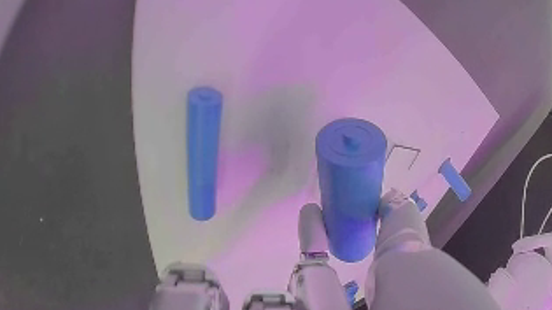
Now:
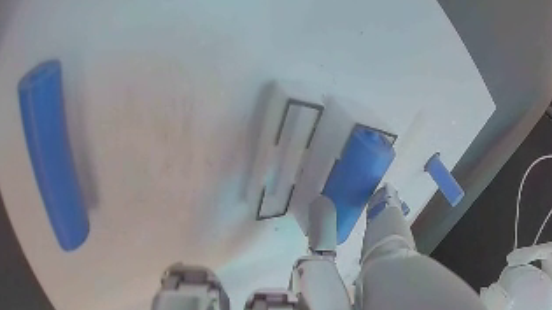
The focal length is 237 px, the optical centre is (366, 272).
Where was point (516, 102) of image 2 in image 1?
[518, 109]
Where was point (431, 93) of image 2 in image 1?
[443, 113]
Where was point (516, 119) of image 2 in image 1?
[519, 123]
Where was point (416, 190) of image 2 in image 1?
[431, 189]
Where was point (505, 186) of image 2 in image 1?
[512, 183]
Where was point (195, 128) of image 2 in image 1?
[287, 145]
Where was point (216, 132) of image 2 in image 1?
[300, 148]
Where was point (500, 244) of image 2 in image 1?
[507, 235]
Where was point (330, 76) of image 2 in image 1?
[374, 110]
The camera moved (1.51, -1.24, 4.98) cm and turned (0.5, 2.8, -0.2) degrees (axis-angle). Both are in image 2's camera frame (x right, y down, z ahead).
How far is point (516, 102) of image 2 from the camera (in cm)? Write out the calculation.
In image 1: (518, 109)
Lens distortion: too large to triangulate
Depth: about 28.5 cm
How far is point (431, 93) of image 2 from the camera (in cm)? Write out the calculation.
In image 1: (443, 113)
Lens distortion: too large to triangulate
Depth: about 15.3 cm
